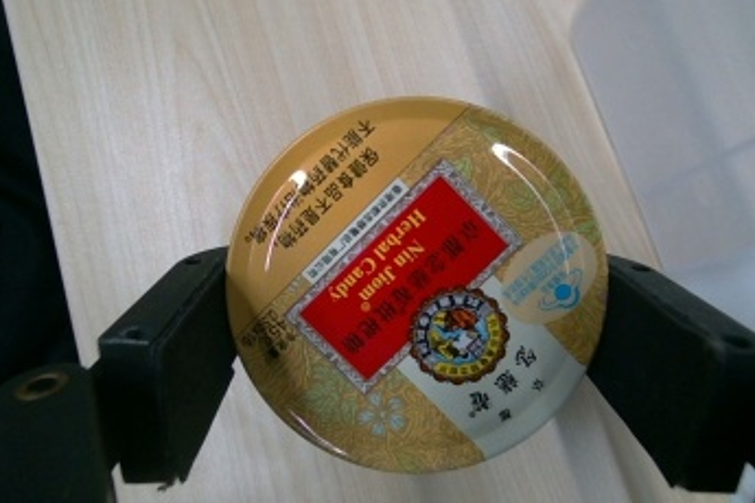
* **width of the round tin at (x=416, y=281):** 0.07 metres
